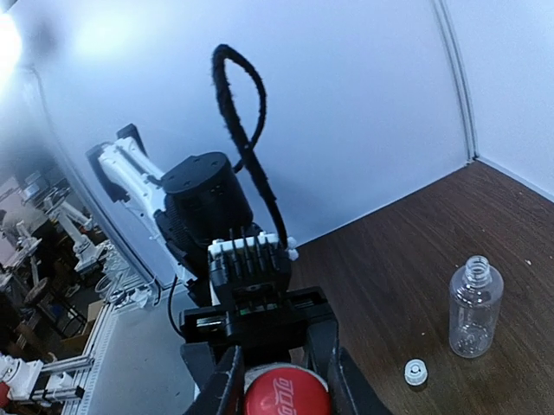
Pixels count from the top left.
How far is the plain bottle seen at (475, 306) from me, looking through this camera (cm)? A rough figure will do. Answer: Somewhere near 27 cm.
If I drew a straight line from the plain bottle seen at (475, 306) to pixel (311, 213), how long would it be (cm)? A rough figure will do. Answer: Estimated: 51 cm.
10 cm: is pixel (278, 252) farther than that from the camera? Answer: Yes
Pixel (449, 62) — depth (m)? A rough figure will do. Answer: Roughly 0.63 m.
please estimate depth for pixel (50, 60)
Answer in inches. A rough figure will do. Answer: Its depth is about 19 in.
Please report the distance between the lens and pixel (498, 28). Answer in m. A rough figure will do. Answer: I'd estimate 0.42 m.
